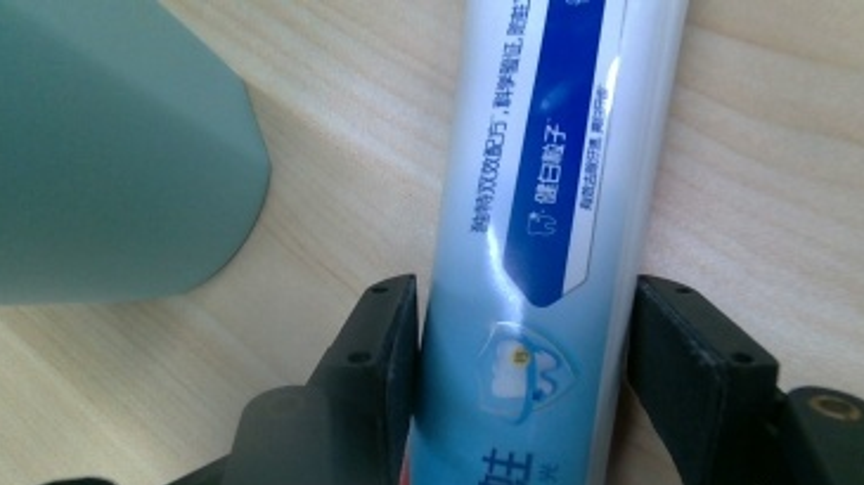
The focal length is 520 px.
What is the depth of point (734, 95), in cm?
11.1
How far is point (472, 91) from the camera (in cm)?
8.8
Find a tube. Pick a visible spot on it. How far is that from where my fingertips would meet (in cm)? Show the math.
Where the fingertips would meet: pixel (520, 313), depth ~ 11.2 cm
Tube: pixel (569, 60), depth ~ 9.3 cm
Ahead = object depth - fingertip depth = 9.3 - 11.2 = -1.9 cm
Right of the fingertips ~ 0.7 cm
Down from the fingertips ~ -4.7 cm
Straight-line distance = sqrt(ahead**2 + right**2 + down**2) = sqrt((-1.9)**2 + 0.7**2 + (-4.7)**2) = 5.1 cm
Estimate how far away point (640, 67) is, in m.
0.094
